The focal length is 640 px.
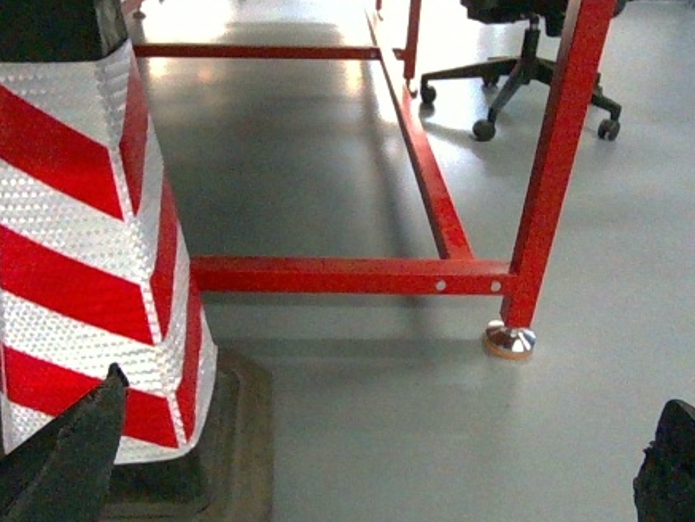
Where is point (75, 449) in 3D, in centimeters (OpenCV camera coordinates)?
(-3.6, 2.5, 8.3)

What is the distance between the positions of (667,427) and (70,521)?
8.6cm

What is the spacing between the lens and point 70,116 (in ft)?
1.654

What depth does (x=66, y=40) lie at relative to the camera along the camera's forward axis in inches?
19.00

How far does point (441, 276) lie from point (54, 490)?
86.4 cm

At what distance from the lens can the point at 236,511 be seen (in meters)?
0.705

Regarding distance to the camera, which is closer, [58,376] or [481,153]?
[58,376]

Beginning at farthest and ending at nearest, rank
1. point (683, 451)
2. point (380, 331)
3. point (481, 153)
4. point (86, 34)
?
point (481, 153)
point (380, 331)
point (86, 34)
point (683, 451)

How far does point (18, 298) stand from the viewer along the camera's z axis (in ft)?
1.856

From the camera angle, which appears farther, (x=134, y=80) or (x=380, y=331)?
(x=380, y=331)

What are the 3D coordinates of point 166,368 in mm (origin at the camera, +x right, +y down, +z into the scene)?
(-179, 106, 621)

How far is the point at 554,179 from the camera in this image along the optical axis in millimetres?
847

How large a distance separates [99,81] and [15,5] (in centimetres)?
8.1

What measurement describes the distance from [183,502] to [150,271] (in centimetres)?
27.9

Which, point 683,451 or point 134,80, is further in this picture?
point 134,80

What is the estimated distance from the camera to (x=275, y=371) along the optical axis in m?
0.934

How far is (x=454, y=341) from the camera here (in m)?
1.016

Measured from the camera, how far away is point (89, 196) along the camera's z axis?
1.746ft

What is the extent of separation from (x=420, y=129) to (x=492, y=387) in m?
0.650

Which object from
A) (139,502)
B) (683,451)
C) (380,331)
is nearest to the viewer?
(683,451)

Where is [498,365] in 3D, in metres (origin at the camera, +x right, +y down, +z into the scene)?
(0.227, 0.157, 0.976)

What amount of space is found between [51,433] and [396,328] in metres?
0.964

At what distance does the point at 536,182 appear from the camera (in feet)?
2.825
